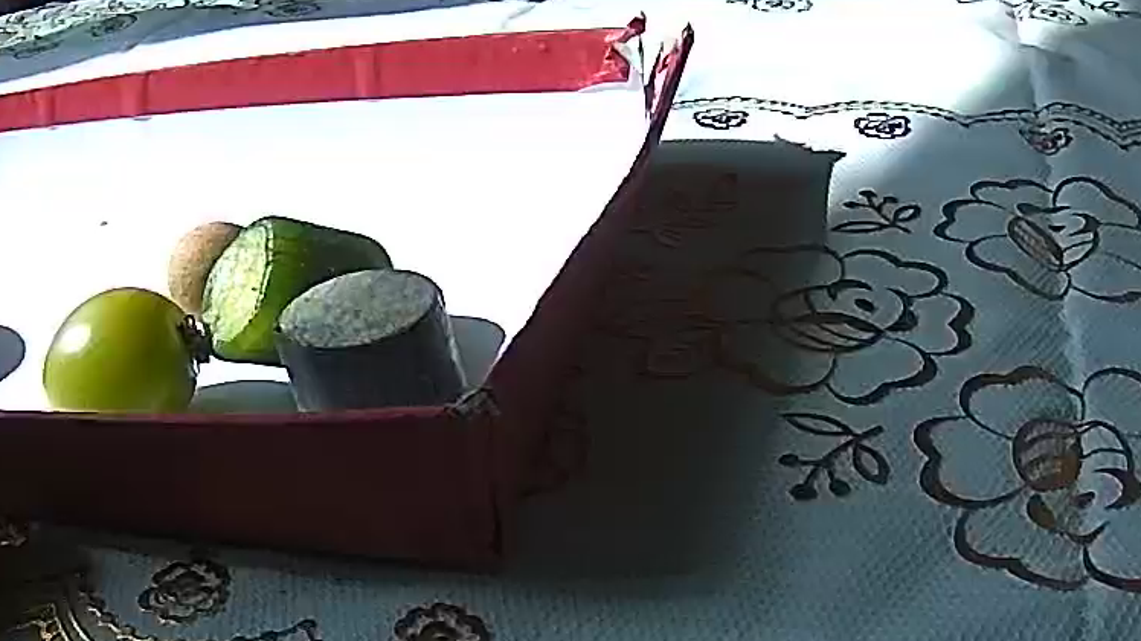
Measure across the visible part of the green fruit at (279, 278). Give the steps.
True size ≈ 3.5 cm
Opposite edges: (210, 336), (337, 231)
Size in the image = √((337 − 210)² + (336 − 231)²) = 165 px
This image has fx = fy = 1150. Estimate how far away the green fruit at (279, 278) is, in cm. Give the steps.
Distance from the camera = focal length × true size / size in the image = 1150 × 3.5 / 165 = 24.4 cm
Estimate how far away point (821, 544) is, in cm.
19.0
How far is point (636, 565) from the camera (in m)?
0.20
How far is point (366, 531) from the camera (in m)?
0.20
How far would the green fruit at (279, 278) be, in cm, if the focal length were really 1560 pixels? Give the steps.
Distance from the camera = focal length × true size / size in the image = 1560 × 3.5 / 165 = 33.1 cm
